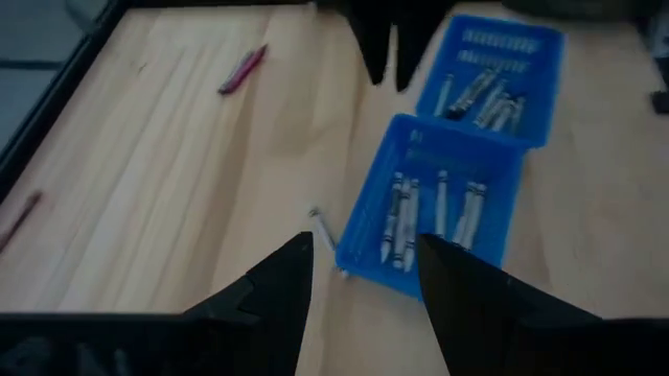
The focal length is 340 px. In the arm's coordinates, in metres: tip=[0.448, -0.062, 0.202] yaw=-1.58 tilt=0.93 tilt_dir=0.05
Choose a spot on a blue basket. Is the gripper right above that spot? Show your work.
Blue basket: at (423, 147)
Going straight down, the gripper lands at: (371, 346)
Gap right in the image ≈ 0.061 m
Gap up in the image ≈ 0.172 m
Image right, in the arm's axes = (cos(yaw), sin(yaw)) = (cos(-1.58), sin(-1.58)) = (-0.009, -1.000)
Image up, in the arm's axes = (-sin(yaw), cos(yaw)) = (1.000, -0.009)
Move = gap right · image right + gap up · image up = 0.061 · (-0.009, -1.000) + 0.172 · (1.000, -0.009) = (0.171, -0.063) m
Goal = tip + move = (0.448, -0.062) + (0.171, -0.063) = (0.619, -0.125) m
Length of the move = √(0.171² + (-0.063)²) = 0.182 m
Lined up (within 0.02 m)? 0.182 ≥ 0.02, so no
